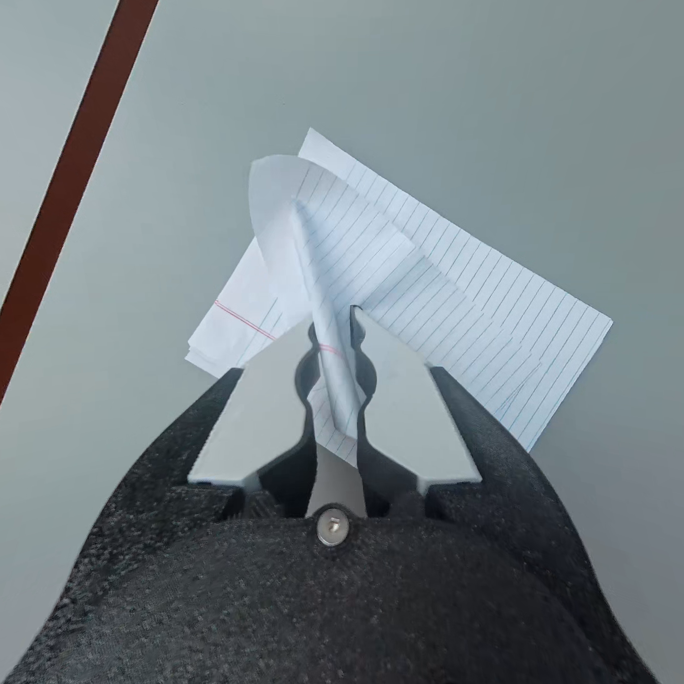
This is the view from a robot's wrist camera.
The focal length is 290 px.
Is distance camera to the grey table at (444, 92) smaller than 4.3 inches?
No
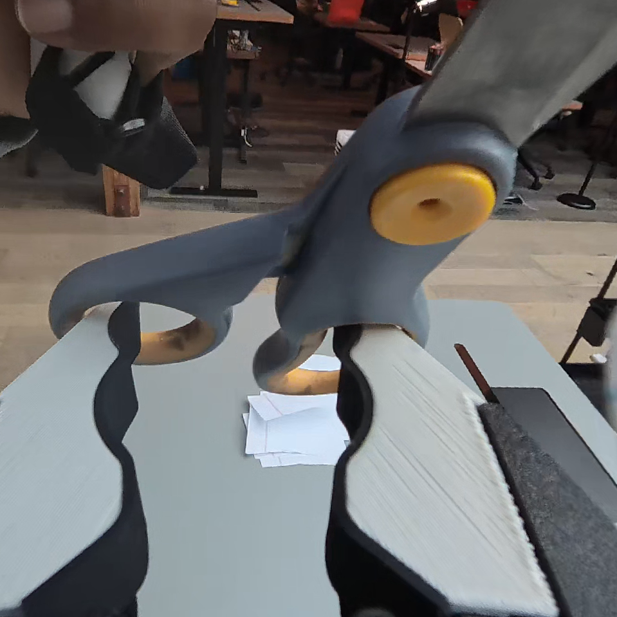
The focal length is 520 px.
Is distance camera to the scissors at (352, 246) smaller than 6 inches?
Yes
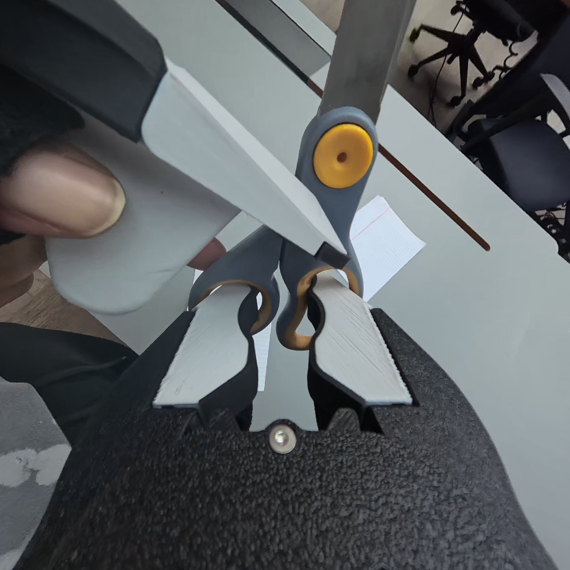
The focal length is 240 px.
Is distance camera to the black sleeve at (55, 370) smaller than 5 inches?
No
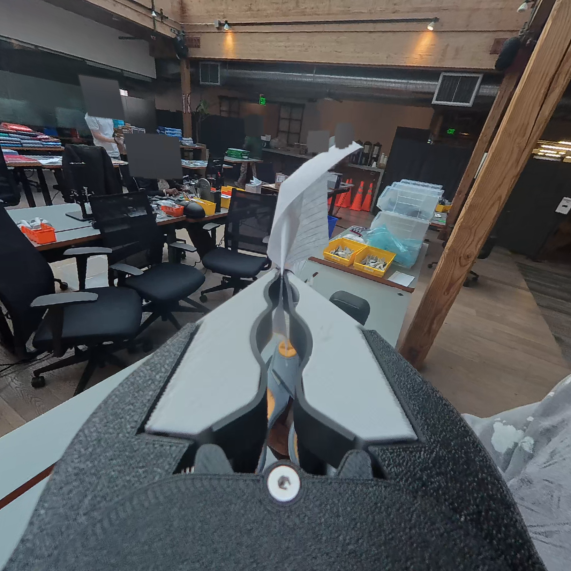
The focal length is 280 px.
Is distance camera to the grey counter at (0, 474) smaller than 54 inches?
Yes
